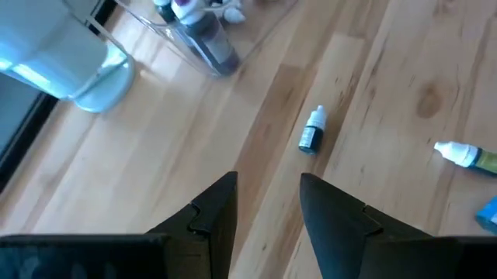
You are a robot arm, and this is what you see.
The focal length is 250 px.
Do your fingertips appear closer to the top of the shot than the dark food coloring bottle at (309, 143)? no
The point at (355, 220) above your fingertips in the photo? no
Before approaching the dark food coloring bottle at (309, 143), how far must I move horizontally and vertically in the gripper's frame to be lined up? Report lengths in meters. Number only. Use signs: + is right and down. [0.044, 0.026]
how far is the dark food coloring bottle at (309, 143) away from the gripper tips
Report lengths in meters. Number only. 0.133
